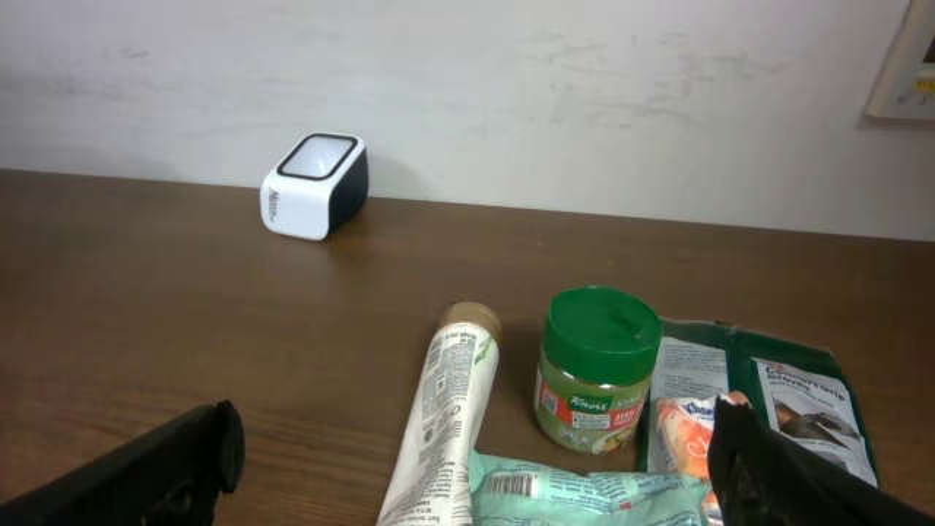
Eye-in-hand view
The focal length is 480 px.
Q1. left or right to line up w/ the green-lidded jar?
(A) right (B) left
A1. A

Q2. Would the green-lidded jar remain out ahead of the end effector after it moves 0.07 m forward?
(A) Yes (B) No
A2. A

